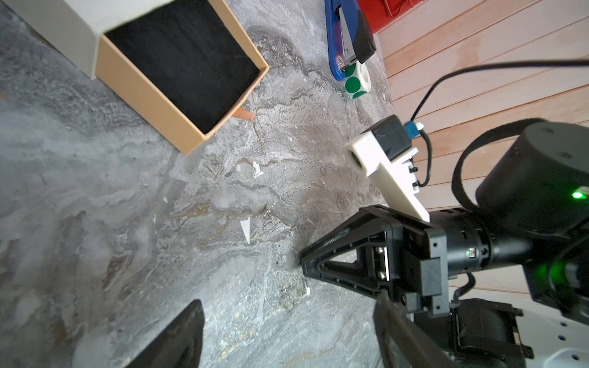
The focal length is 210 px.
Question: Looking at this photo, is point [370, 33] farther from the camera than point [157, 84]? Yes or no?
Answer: yes

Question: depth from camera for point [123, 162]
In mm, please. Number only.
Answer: 113

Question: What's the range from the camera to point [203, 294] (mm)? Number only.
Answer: 133

